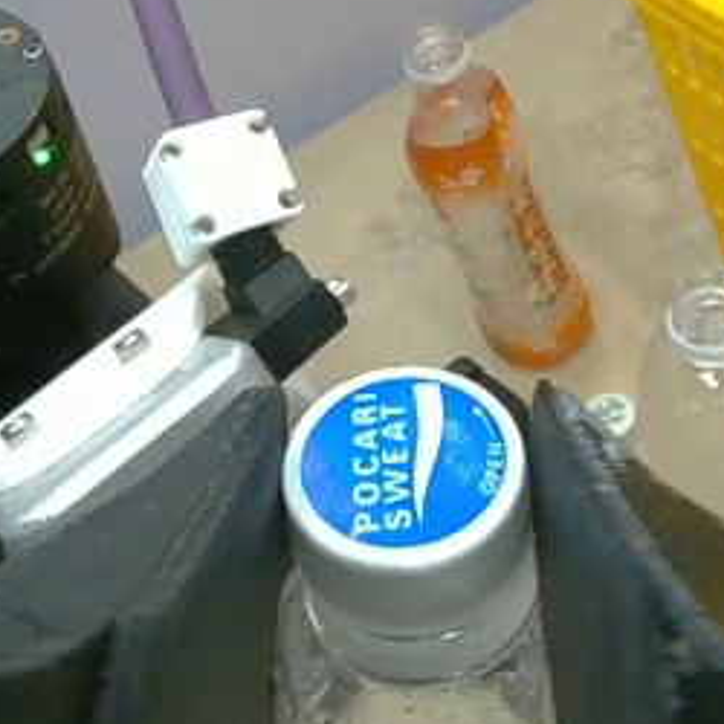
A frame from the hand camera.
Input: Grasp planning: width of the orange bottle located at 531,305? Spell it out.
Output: five centimetres
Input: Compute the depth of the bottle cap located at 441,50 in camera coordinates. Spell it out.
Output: fifty-two centimetres
